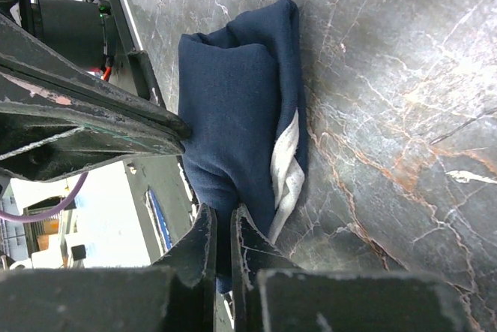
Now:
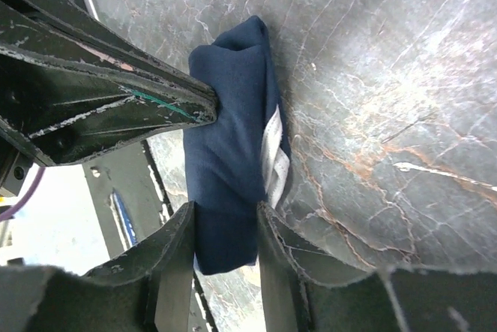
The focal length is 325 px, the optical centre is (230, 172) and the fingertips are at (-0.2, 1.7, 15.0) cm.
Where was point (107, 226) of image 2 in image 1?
[145, 224]
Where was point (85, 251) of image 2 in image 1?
[129, 244]
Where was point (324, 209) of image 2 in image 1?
[357, 224]
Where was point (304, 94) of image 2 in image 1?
[332, 82]
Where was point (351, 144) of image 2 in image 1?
[390, 145]
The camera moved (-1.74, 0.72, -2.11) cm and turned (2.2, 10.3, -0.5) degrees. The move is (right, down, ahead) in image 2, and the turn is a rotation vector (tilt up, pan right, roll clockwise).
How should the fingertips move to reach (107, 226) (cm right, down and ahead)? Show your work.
Match in image 1: (145, 224)
Lens distortion: small
Corrected for the turn = (145, 224) rotated by (-2.2, -10.3, 0.5) degrees = (77, 240)
Shift in x = 77 - 107 = -30 px
Pixels from centre = 77 - 230 = -153 px
Depth = (focal length · move right - pixels from centre · move ahead) / shift = (325 · (-1.74) - (-153) · (-2.11)) / (-30) = (-565.5 - 322.83) / (-30) = -888.33 / (-30) = 29.6 cm
Right of the camera = (x - centre x) · depth / focal length = (107 - 230) · 29.6 / 325 = -11.2 cm
Down from the camera = (y - centre y) · depth / focal length = (226 - 172) · 29.6 / 325 = 4.9 cm
From the fingertips = (right, down, depth) - fingertips = (-11.2, 4.9, 29.6) - (-0.2, 1.7, 15.0) = (-11.0, 3.2, 14.6) cm
If I closed now, would that point be between the fingertips? no
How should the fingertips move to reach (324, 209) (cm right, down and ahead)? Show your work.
Match in image 1: (357, 224)
Lens distortion: small
Corrected for the turn = (357, 224) rotated by (-2.2, -10.3, 0.5) degrees = (294, 235)
Shift in x = 294 - 324 = -30 px
Pixels from centre = 294 - 230 = 64 px
Depth = (focal length · move right - pixels from centre · move ahead) / shift = (325 · (-1.74) - 64 · (-2.11)) / (-30) = (-565.5 - (-135.04)) / (-30) = -430.46 / (-30) = 14.3 cm
Right of the camera = (x - centre x) · depth / focal length = (324 - 230) · 14.3 / 325 = 4.1 cm
Down from the camera = (y - centre y) · depth / focal length = (209 - 172) · 14.3 / 325 = 1.6 cm
From the fingertips = (right, down, depth) - fingertips = (4.1, 1.6, 14.3) - (-0.2, 1.7, 15.0) = (4.3, -0.1, -0.7) cm
If I closed now, would that point be between the fingertips? maybe
